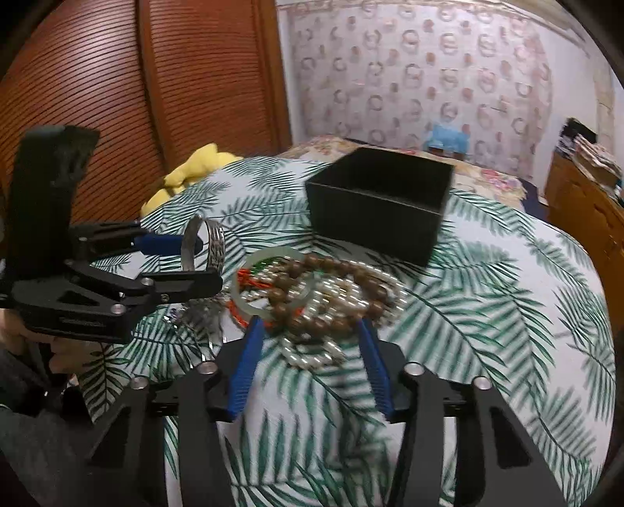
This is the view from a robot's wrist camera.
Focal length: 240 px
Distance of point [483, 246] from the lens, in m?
0.206 m.

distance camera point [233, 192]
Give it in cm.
35.2 cm.

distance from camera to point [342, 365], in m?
0.146 m.

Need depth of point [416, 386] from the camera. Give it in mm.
67 mm.

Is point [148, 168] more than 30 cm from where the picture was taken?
Yes.

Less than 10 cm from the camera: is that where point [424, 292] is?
No.

